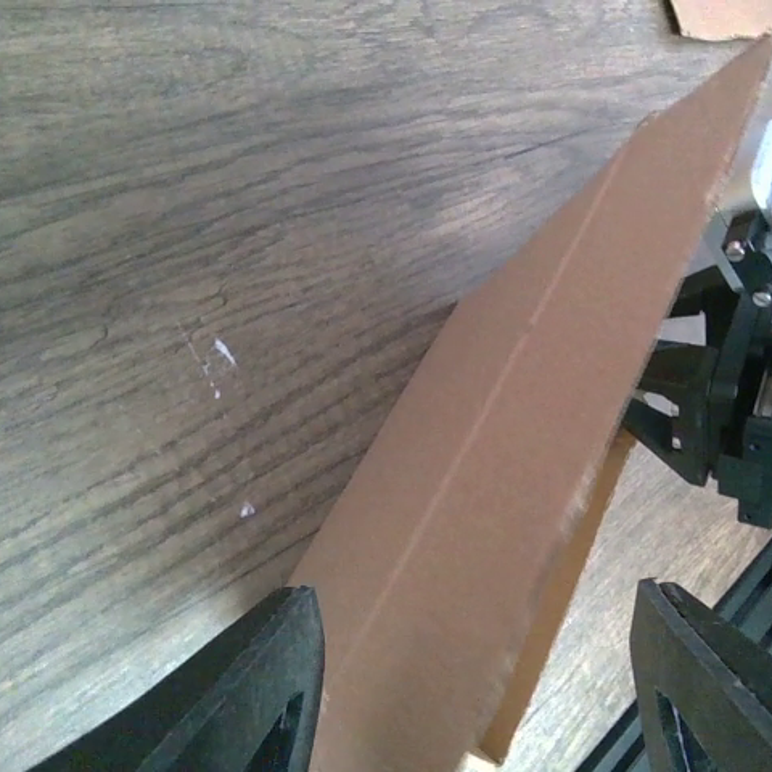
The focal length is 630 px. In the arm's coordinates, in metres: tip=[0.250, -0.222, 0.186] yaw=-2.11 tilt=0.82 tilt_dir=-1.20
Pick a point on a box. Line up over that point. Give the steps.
Box: pixel (534, 328)
Going straight down, the gripper lands at: (227, 556)
Gap right in the image ≈ 0.038 m
Gap up in the image ≈ 0.060 m
Image right, in the arm's axes = (cos(yaw), sin(yaw)) = (cos(-2.11), sin(-2.11)) = (-0.513, -0.858)
Image up, in the arm's axes = (-sin(yaw), cos(yaw)) = (0.858, -0.513)
Move = gap right · image right + gap up · image up = 0.038 · (-0.513, -0.858) + 0.060 · (0.858, -0.513) = (0.032, -0.063) m
New position = tip + move = (0.250, -0.222) + (0.032, -0.063) = (0.282, -0.285) m
Distance to move = √(0.032² + (-0.063)²) = 0.071 m
Lined up before moving (within 0.02 m)? 0.071 ≥ 0.02, so no
